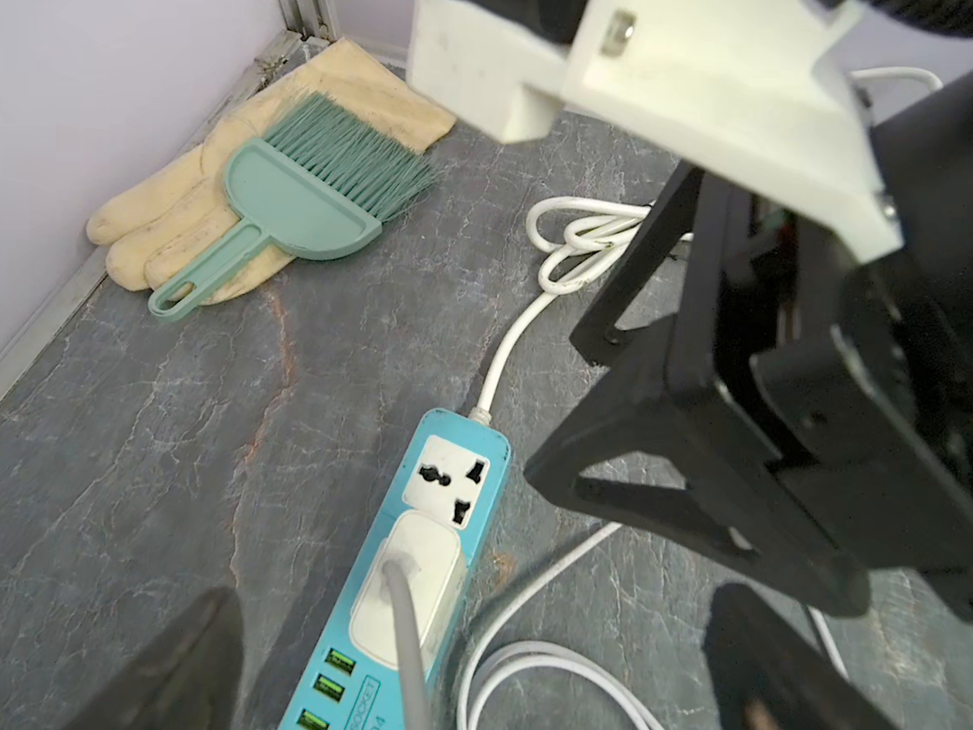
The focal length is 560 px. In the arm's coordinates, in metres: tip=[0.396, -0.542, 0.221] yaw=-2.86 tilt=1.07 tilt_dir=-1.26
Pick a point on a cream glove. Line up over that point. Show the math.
Cream glove: at (192, 211)
Spot straight below the gripper: (483, 676)
Gap right in the picture ~ -0.193 m
Gap up in the picture ~ 0.253 m
Picture right, in the arm's axes = (cos(yaw), sin(yaw)) = (cos(-2.86), sin(-2.86)) = (-0.961, -0.278)
Picture up, in the arm's axes = (-sin(yaw), cos(yaw)) = (0.278, -0.961)
Move = gap right * picture right + gap up * picture up = -0.193 * (-0.961, -0.278) + 0.253 * (0.278, -0.961) = (0.256, -0.189) m
New position = tip + move = (0.396, -0.542) + (0.256, -0.189) = (0.652, -0.731) m
Length of the move = sqrt(0.256**2 + (-0.189)**2) = 0.318 m
Lined up already (within 0.02 m)? 0.318 >= 0.02, so no
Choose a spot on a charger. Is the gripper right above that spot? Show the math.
Charger: at (413, 577)
Spot straight below the gripper: (483, 676)
Gap right in the picture ~ -0.027 m
Gap up in the picture ~ 0.031 m
Picture right, in the arm's axes = (cos(yaw), sin(yaw)) = (cos(-2.86), sin(-2.86)) = (-0.961, -0.278)
Picture up, in the arm's axes = (-sin(yaw), cos(yaw)) = (0.278, -0.961)
Move = gap right * picture right + gap up * picture up = -0.027 * (-0.961, -0.278) + 0.031 * (0.278, -0.961) = (0.035, -0.022) m
New position = tip + move = (0.396, -0.542) + (0.035, -0.022) = (0.431, -0.564) m
Length of the move = sqrt(0.035**2 + (-0.022)**2) = 0.041 m
Lined up (within 0.02 m)? 0.041 >= 0.02, so no
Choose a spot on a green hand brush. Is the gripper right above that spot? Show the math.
Green hand brush: at (317, 183)
Spot straight below the gripper: (483, 676)
Gap right in the picture ~ -0.107 m
Gap up in the picture ~ 0.269 m
Picture right, in the arm's axes = (cos(yaw), sin(yaw)) = (cos(-2.86), sin(-2.86)) = (-0.961, -0.278)
Picture up, in the arm's axes = (-sin(yaw), cos(yaw)) = (0.278, -0.961)
Move = gap right * picture right + gap up * picture up = -0.107 * (-0.961, -0.278) + 0.269 * (0.278, -0.961) = (0.178, -0.229) m
New position = tip + move = (0.396, -0.542) + (0.178, -0.229) = (0.574, -0.771) m
Length of the move = sqrt(0.178**2 + (-0.229)**2) = 0.290 m
Lined up (within 0.02 m)? 0.290 >= 0.02, so no
